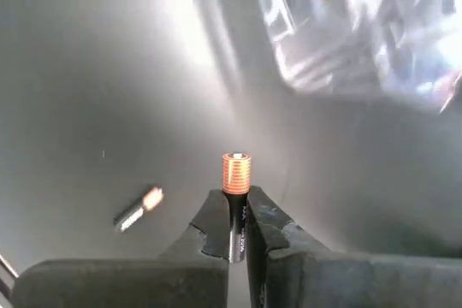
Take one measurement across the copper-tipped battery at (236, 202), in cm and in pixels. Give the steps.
Physical size ≈ 3.9 cm
Edges: (236, 152), (236, 262)
Apparent size = 262 - 152 = 110 px
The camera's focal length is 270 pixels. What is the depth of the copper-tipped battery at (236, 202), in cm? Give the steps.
Distance from the camera = focal length × physical size / apparent size = 270 × 3.9 / 110 = 9.6 cm
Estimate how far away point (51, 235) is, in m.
0.217
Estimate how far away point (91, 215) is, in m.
0.220
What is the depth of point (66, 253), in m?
0.222
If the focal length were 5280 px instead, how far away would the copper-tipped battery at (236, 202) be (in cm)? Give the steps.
Distance from the camera = focal length × physical size / apparent size = 5280 × 3.9 / 110 = 187.2 cm
